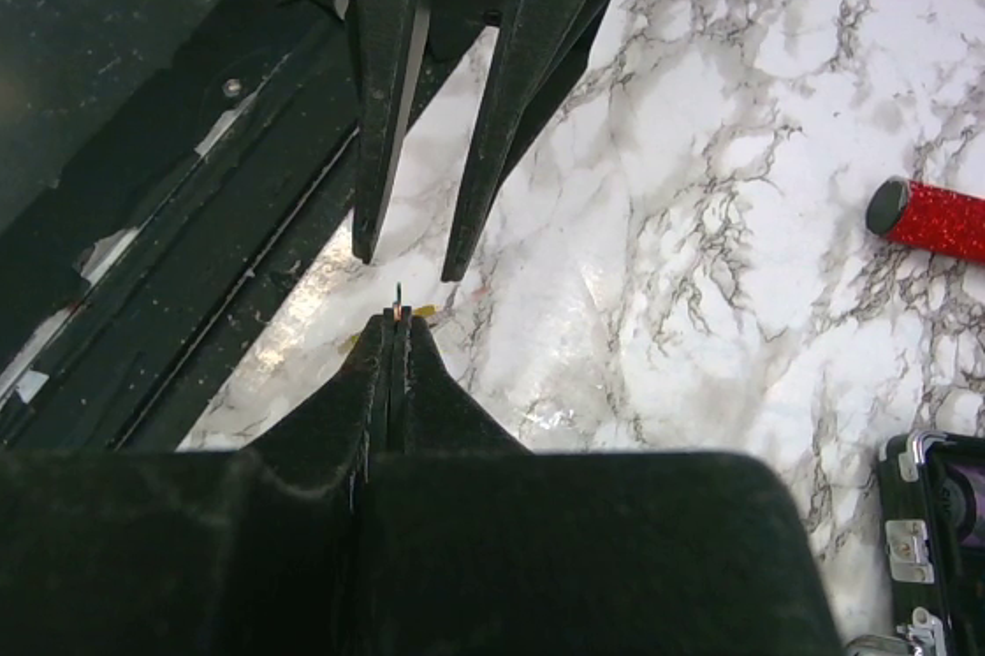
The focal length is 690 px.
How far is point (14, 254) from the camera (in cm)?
38.1
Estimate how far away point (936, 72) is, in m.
0.501
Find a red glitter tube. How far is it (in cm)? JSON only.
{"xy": [917, 215], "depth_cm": 40.9}
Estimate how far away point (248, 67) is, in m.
0.442
